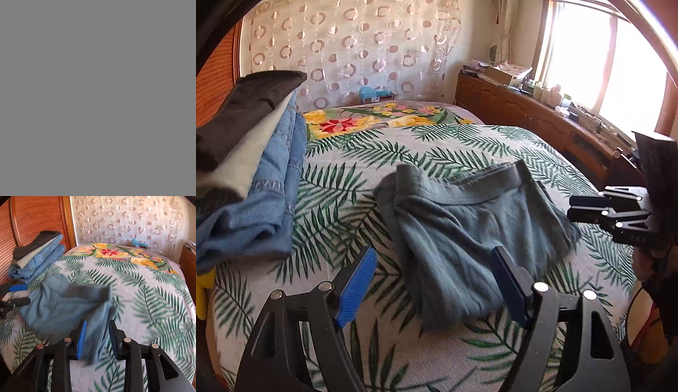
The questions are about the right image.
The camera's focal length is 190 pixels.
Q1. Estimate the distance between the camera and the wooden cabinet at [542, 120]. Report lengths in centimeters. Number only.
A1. 112.2

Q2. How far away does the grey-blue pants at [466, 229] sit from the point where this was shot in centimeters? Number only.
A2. 16.0

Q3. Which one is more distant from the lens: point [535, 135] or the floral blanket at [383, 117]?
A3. floral blanket at [383, 117]

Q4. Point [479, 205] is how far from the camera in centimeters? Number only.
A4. 18.5

